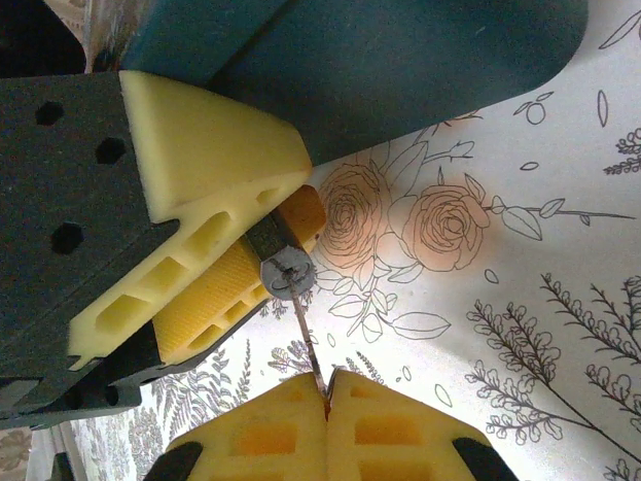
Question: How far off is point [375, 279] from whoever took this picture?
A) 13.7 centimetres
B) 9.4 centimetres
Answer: A)

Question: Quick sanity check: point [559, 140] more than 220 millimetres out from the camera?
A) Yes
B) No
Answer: B)

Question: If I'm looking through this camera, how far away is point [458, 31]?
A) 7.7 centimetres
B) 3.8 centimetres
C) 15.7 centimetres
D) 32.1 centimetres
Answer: A)

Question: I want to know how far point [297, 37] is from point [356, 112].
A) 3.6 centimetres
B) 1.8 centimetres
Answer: A)

